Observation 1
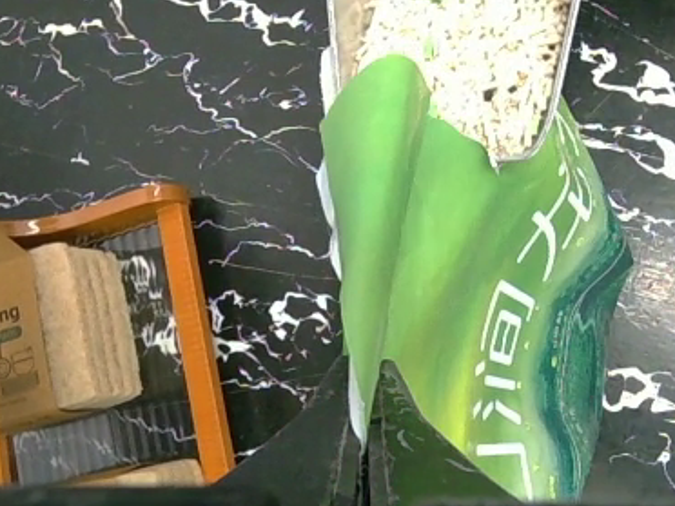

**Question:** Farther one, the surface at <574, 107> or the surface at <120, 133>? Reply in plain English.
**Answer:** The surface at <120, 133> is farther.

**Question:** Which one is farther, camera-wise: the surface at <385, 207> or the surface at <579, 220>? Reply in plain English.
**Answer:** The surface at <579, 220> is the farther one.

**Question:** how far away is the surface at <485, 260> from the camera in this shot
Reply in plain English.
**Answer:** The surface at <485, 260> sits about 18.8 centimeters away.

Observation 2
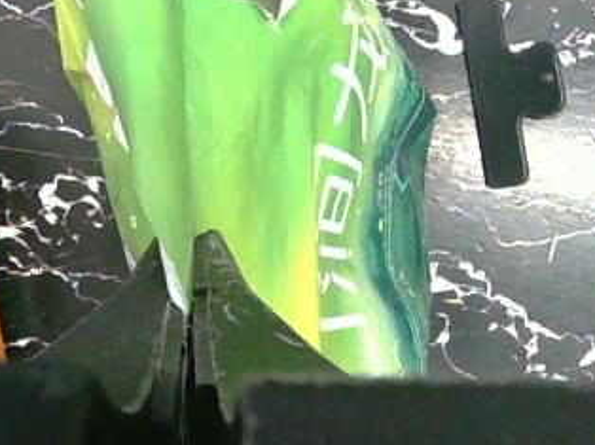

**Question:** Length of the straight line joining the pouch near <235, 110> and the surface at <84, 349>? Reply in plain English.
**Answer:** About 8.9 centimeters apart.

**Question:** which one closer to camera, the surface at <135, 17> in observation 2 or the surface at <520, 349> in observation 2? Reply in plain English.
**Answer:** The closer one is the surface at <135, 17> in observation 2.

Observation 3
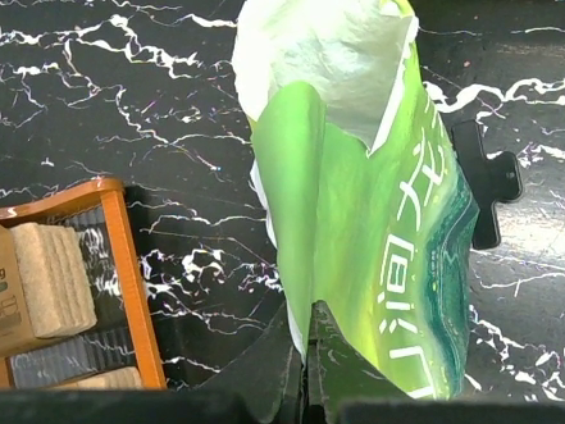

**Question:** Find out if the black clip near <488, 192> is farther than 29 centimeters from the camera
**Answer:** Yes.

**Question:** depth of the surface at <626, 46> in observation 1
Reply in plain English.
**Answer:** Looks like 39.5 centimeters.

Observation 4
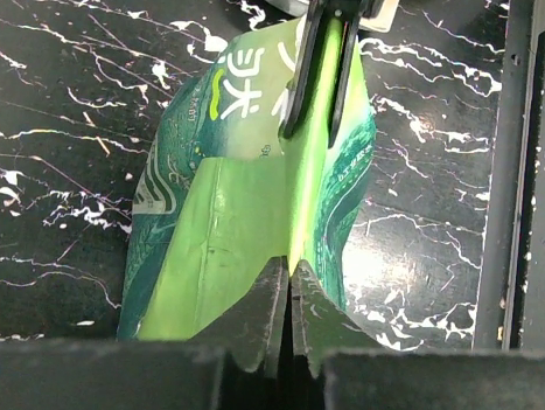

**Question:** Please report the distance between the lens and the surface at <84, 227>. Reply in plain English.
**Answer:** Looks like 31.3 centimeters.

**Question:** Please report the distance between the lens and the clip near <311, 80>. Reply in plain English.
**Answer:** Estimated at 15.2 centimeters.

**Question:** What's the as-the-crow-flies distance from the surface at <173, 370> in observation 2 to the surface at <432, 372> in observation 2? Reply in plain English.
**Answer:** Somewhere around 34.1 centimeters.

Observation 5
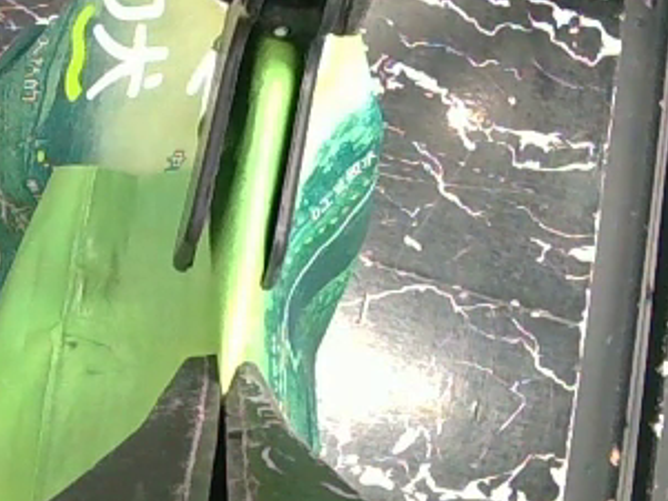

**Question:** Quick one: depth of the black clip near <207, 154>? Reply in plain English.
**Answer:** It's about 14.2 centimeters away.

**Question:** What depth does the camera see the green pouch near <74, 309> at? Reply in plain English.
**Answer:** Close to 17.1 centimeters.

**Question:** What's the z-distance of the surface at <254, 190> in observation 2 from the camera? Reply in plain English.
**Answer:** 16.9 centimeters.

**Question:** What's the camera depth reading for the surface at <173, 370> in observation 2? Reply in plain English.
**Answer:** I'd say 8.2 centimeters.

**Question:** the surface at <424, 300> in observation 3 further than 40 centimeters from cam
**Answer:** No.

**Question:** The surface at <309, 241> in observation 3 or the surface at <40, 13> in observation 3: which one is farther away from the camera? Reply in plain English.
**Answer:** The surface at <40, 13> in observation 3, I'd say.

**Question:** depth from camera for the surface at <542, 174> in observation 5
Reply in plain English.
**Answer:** Roughly 40.8 centimeters from the viewpoint.

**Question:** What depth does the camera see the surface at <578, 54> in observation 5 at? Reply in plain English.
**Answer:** Looks like 42.8 centimeters.

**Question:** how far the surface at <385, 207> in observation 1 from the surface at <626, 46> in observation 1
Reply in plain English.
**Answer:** Close to 32.8 centimeters.

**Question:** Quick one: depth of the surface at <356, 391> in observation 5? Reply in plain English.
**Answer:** I'd say 35.5 centimeters.

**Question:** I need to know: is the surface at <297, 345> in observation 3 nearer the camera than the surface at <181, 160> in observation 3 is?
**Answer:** Yes.

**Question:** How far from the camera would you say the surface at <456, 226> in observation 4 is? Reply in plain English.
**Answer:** Close to 37.3 centimeters.

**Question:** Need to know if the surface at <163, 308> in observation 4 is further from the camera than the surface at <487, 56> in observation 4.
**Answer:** No.

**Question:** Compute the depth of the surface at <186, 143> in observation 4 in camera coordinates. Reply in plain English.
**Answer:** 21.7 centimeters from the camera.

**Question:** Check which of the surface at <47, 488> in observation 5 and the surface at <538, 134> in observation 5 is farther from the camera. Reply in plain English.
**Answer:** the surface at <538, 134> in observation 5

